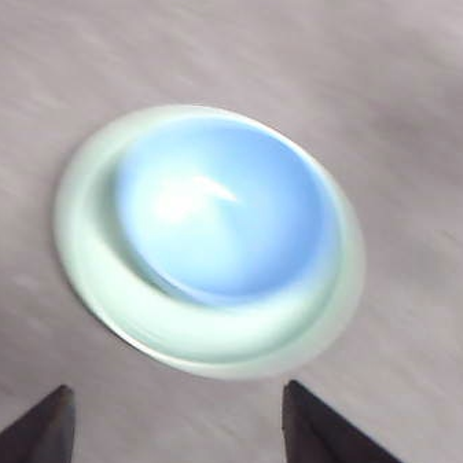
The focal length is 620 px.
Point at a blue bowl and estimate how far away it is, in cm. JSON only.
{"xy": [227, 213], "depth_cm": 45.1}
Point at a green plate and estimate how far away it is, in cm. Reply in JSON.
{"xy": [260, 340], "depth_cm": 41.6}
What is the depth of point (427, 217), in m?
0.497
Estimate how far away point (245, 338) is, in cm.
41.3
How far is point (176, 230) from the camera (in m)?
0.437
